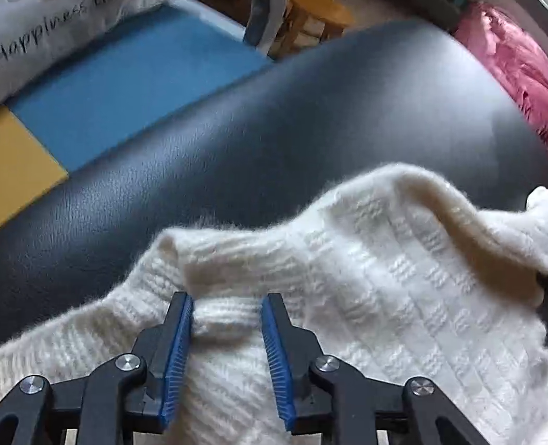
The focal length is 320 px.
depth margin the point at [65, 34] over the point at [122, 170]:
185 mm
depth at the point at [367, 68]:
255 mm
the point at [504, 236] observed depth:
158 mm
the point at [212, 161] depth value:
166 mm
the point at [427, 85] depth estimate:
286 mm
